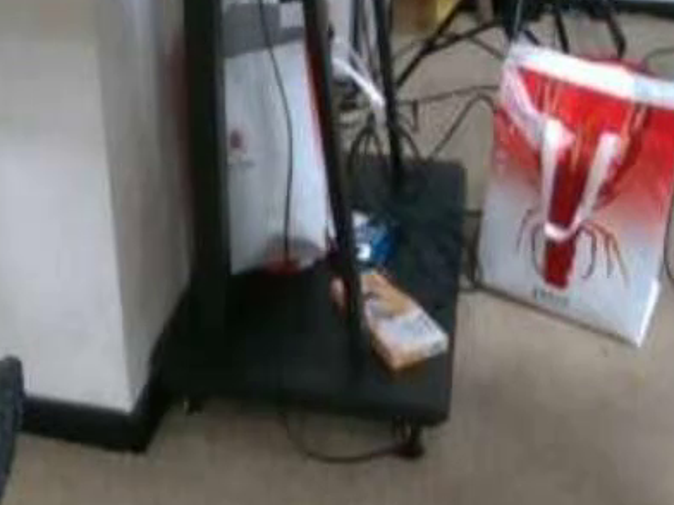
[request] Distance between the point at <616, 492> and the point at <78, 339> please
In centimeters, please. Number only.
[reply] 72.5
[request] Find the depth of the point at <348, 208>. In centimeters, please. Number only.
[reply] 108.7
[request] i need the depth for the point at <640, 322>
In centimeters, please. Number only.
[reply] 135.4
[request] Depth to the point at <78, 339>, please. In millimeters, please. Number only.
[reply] 1078
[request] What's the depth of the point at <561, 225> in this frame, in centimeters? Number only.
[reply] 135.1
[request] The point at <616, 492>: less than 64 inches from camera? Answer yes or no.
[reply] Yes
